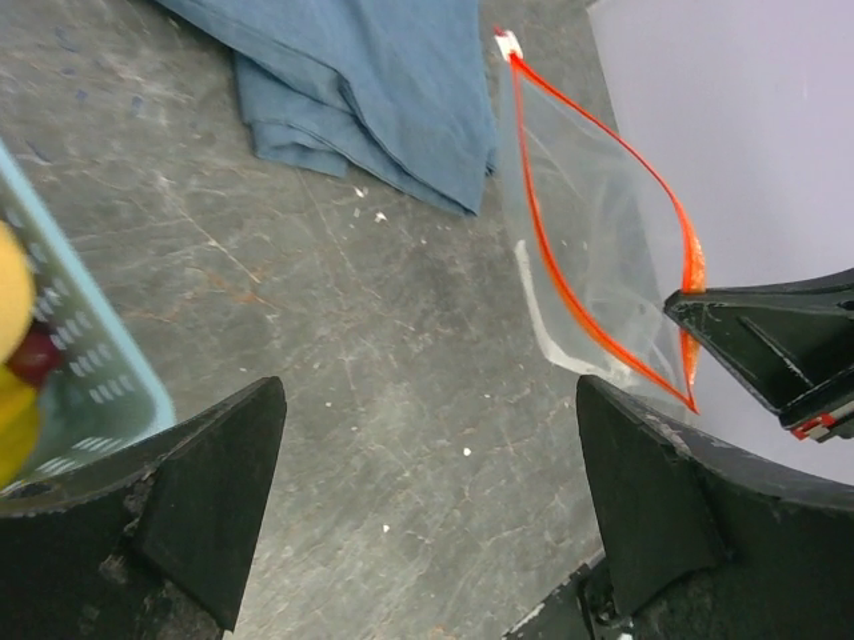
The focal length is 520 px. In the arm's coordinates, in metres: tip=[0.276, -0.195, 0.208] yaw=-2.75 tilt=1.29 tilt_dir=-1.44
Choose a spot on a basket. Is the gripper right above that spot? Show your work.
Basket: pixel (104, 403)
Spot straight below the gripper: (191, 434)
Gap right in the image ≈ -0.049 m
Gap up in the image ≈ 0.009 m
Image right, in the arm's axes = (cos(yaw), sin(yaw)) = (cos(-2.75), sin(-2.75)) = (-0.924, -0.382)
Image up, in the arm's axes = (-sin(yaw), cos(yaw)) = (0.382, -0.924)
Move = gap right * image right + gap up * image up = -0.049 * (-0.924, -0.382) + 0.009 * (0.382, -0.924) = (0.049, 0.010) m
New position = tip + move = (0.276, -0.195) + (0.049, 0.010) = (0.325, -0.185) m
Distance to move = sqrt(0.049^2 + 0.010^2) = 0.050 m
Lined up (within 0.02 m)? 0.050 >= 0.02, so no
